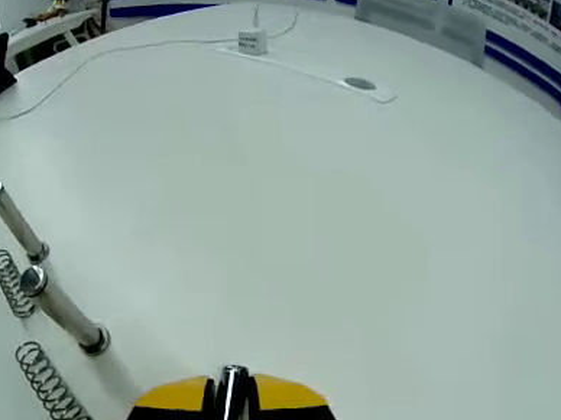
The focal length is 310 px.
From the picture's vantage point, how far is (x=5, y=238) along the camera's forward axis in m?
0.15

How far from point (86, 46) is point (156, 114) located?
0.52 m

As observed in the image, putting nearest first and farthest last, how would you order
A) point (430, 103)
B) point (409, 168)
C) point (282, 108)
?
point (409, 168) → point (282, 108) → point (430, 103)

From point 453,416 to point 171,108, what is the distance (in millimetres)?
327

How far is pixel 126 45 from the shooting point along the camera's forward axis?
492 mm

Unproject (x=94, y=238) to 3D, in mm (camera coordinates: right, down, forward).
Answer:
(-112, 16, 159)

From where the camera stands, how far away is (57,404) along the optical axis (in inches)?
3.50

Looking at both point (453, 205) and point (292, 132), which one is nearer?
point (453, 205)

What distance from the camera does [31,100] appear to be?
326mm

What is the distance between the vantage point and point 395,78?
0.40 meters

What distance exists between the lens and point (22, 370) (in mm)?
95

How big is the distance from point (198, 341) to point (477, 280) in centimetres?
16.9

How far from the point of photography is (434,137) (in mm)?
281

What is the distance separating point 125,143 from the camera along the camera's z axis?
9.15 inches

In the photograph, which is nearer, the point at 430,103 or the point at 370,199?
the point at 370,199

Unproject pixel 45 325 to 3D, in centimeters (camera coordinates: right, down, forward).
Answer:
(-12.1, 5.9, 11.6)

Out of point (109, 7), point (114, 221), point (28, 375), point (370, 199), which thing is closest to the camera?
point (28, 375)

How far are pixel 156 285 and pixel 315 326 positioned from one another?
8.2 cm

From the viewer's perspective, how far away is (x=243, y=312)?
138mm

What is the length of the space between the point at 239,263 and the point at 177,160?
10.4 centimetres

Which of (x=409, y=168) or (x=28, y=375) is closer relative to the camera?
(x=28, y=375)

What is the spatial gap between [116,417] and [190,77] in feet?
1.17

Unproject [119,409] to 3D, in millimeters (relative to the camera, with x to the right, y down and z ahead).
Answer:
(-66, 86, 96)
